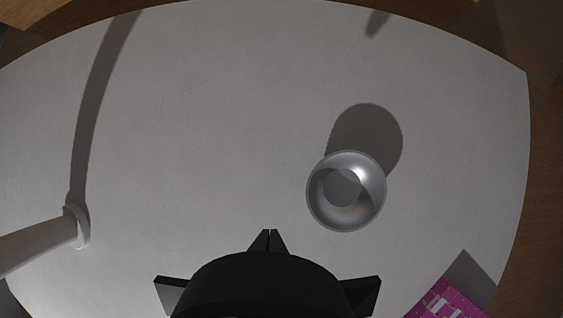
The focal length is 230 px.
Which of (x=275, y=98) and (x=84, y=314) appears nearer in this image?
(x=275, y=98)

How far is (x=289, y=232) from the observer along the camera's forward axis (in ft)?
0.898

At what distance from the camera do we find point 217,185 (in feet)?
0.907

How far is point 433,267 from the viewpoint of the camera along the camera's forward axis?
26.4 cm

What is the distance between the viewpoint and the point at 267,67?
10.49 inches

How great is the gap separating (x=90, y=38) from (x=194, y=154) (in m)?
0.345

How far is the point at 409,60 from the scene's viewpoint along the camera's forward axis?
25.4 centimetres

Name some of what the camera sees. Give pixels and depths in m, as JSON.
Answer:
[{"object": "bowl", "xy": [345, 191], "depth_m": 0.263}]

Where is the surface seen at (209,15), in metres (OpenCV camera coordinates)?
(-0.103, -0.205, 0.268)

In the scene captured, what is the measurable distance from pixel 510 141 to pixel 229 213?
0.473m

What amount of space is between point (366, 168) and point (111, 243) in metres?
0.419

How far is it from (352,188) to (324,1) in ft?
0.839

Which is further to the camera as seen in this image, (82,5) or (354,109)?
(82,5)

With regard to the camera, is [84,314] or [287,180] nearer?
[287,180]

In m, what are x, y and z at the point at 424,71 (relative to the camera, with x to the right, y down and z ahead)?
(0.198, -0.122, 0.254)

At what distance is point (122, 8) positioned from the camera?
0.568m

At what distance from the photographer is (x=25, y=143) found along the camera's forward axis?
307 mm

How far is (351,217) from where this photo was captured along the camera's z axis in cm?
25.3
